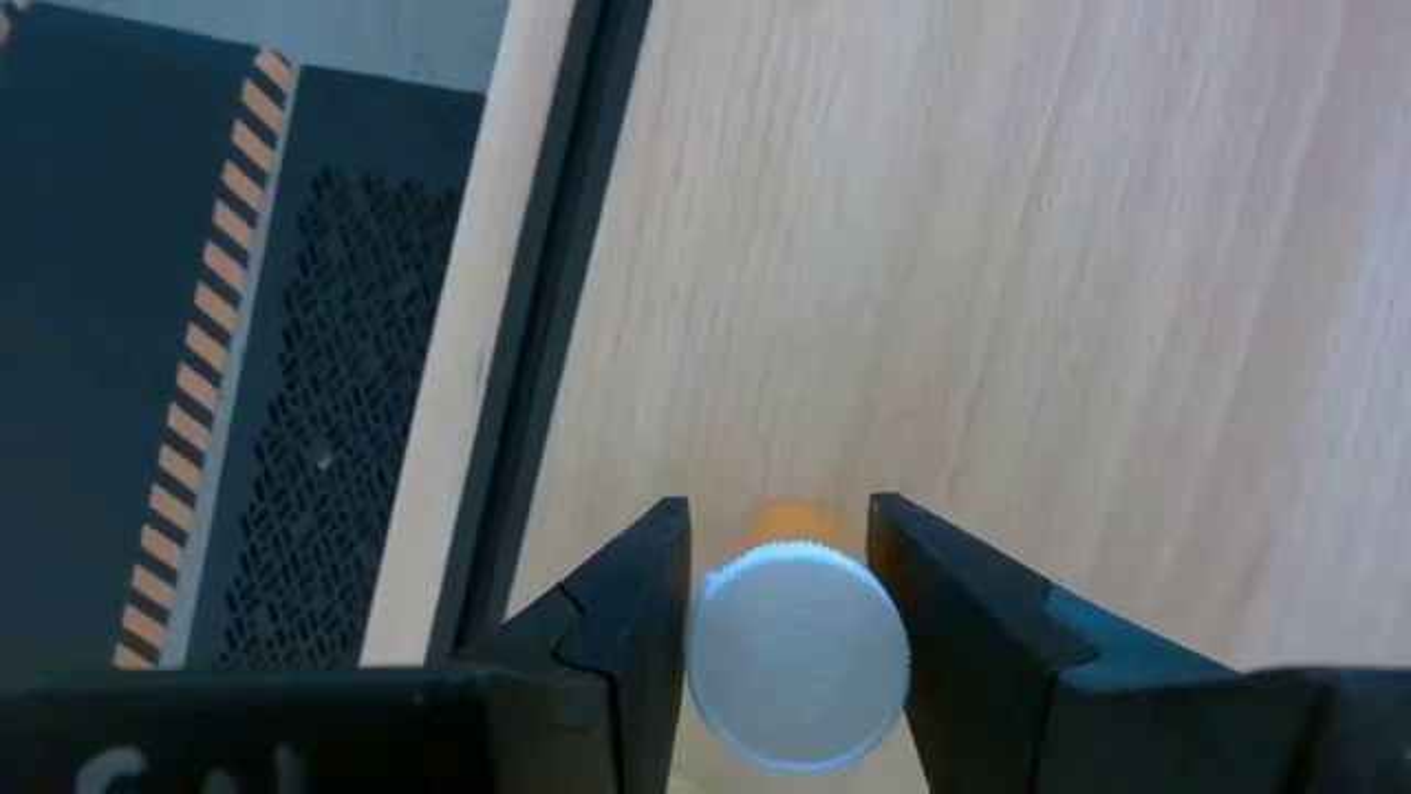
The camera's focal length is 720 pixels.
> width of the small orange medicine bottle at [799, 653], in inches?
Looks like 1.0 inches.
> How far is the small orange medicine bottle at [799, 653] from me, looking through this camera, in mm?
The small orange medicine bottle at [799, 653] sits about 77 millimeters away.
